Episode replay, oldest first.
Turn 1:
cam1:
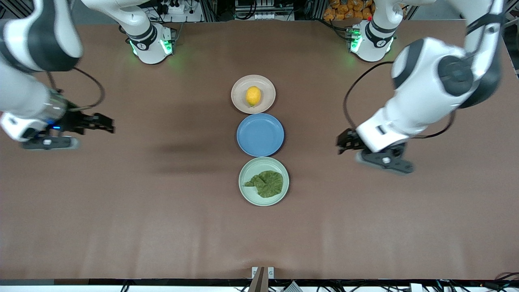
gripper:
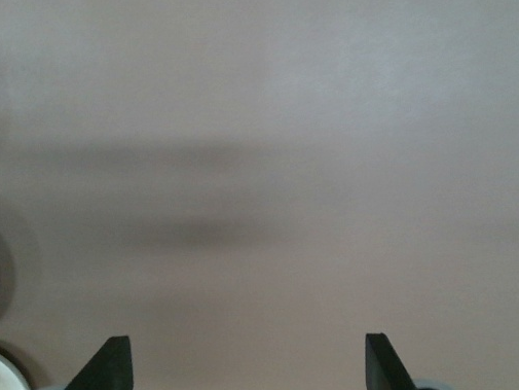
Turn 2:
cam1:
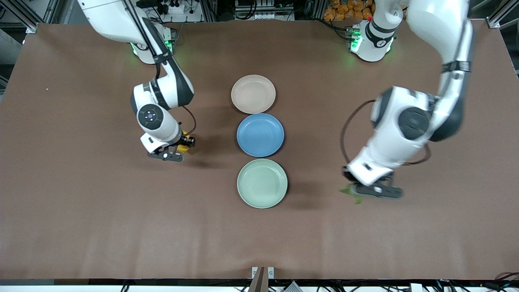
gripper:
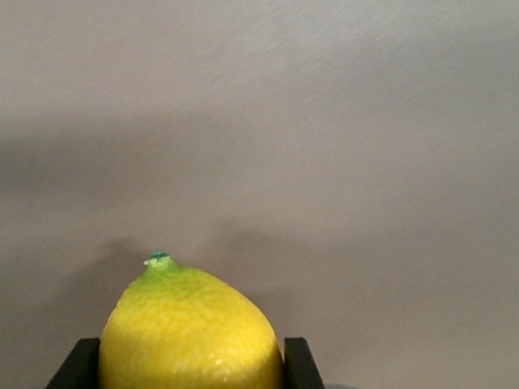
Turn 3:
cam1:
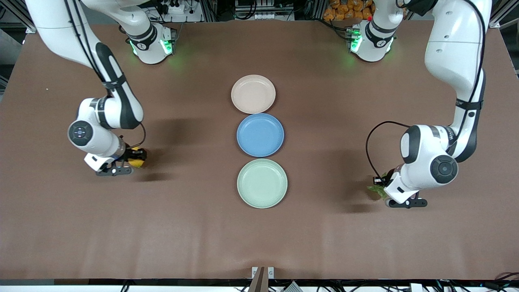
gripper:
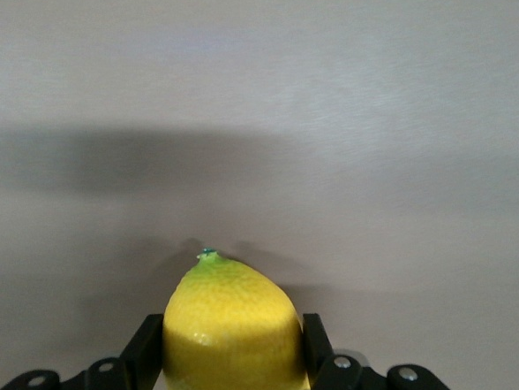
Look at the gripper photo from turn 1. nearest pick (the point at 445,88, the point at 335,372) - The point at 445,88
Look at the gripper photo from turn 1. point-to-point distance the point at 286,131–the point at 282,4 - 5 inches
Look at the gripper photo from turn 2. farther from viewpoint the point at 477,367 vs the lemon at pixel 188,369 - The point at 477,367
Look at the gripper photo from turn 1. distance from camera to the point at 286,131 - 19 inches
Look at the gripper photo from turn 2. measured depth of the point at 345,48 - 7 inches
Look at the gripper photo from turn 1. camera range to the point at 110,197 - 20 inches
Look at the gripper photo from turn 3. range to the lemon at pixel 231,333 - 5 inches
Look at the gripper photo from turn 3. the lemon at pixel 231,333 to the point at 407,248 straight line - 4 inches
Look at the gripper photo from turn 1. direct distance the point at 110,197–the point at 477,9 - 19 inches
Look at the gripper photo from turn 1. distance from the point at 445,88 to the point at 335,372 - 15 inches
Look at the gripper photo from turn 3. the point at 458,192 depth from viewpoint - 7 inches
